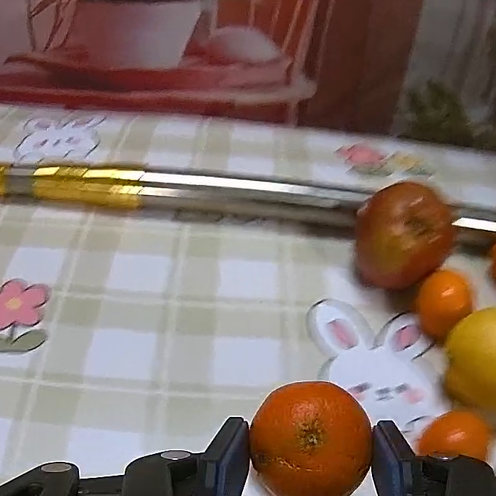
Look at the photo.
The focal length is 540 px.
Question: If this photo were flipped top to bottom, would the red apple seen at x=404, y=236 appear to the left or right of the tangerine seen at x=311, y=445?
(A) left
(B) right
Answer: (B) right

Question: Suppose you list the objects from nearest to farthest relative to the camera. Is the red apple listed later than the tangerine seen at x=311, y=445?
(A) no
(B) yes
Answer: (B) yes

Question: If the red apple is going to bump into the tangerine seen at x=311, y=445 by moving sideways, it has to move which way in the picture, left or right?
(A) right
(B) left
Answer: (B) left

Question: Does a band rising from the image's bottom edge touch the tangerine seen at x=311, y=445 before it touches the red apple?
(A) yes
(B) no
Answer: (A) yes

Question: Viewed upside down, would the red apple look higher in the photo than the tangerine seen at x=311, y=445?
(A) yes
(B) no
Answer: (B) no

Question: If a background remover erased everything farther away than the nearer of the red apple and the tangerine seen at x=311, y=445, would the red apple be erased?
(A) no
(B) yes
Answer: (B) yes

